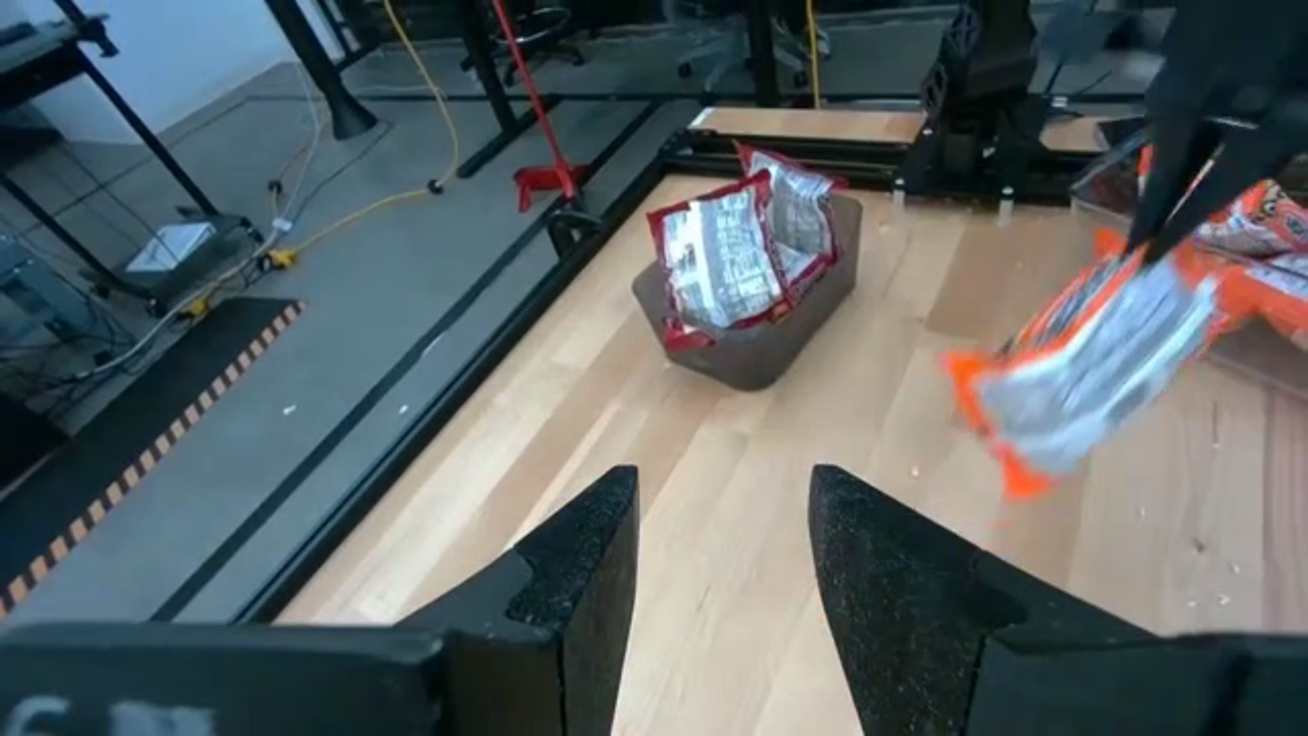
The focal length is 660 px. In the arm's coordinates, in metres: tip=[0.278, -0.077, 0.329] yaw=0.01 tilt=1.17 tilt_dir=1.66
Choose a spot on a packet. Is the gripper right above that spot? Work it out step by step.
Packet: pixel (1082, 369)
Spot straight below the gripper: below the image
Gap right in the image ≈ 0.173 m
Gap up in the image ≈ 0.173 m
Image right, in the arm's axes = (cos(yaw), sin(yaw)) = (cos(0.01), sin(0.01)) = (1.000, 0.010)
Image up, in the arm's axes = (-sin(yaw), cos(yaw)) = (-0.010, 1.000)
Move = gap right · image right + gap up · image up = 0.173 · (1.000, 0.010) + 0.173 · (-0.010, 1.000) = (0.171, 0.175) m
Target = tip + move = (0.278, -0.077) + (0.171, 0.175) = (0.449, 0.098) m
Length of the move = √(0.171² + 0.175²) = 0.245 m
Lined up (within 0.02 m)? 0.245 ≥ 0.02, so no
